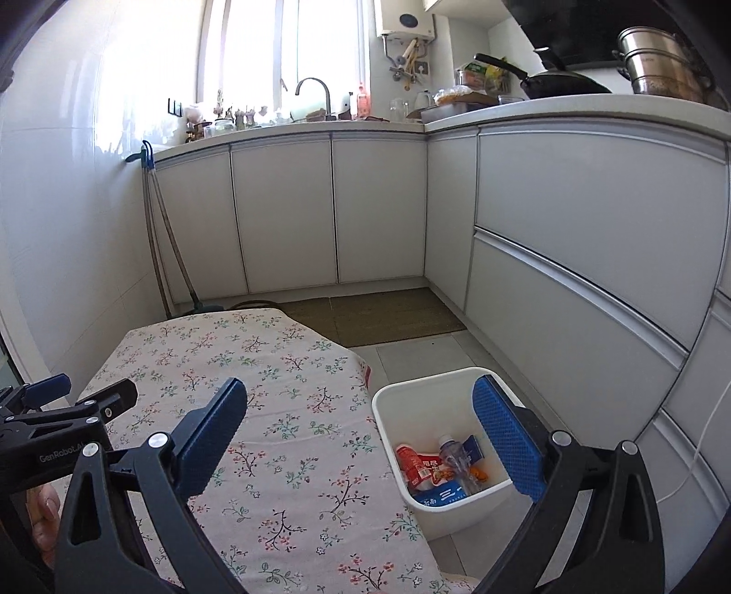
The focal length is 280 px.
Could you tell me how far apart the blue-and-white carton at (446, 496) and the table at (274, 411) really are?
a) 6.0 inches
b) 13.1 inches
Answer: b
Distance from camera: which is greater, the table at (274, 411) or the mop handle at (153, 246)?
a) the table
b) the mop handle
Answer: b
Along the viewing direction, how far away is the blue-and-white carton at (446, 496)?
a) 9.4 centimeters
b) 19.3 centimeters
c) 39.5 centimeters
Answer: c
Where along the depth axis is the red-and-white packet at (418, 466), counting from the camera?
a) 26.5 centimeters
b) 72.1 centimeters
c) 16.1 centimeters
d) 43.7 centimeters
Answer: d
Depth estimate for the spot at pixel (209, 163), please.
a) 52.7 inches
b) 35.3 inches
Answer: b
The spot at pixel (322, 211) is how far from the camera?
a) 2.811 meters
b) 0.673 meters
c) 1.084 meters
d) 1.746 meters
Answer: c
